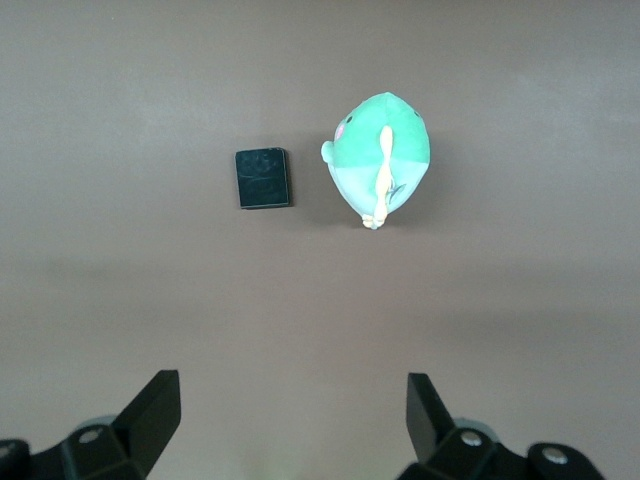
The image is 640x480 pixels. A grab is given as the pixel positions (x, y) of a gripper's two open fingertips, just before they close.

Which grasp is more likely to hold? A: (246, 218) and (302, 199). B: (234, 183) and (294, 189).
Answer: B

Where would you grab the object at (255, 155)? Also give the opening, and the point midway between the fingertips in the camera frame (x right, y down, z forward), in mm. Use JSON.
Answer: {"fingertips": [[234, 181], [294, 176]], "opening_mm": 90, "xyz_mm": [-86, -91, 568]}

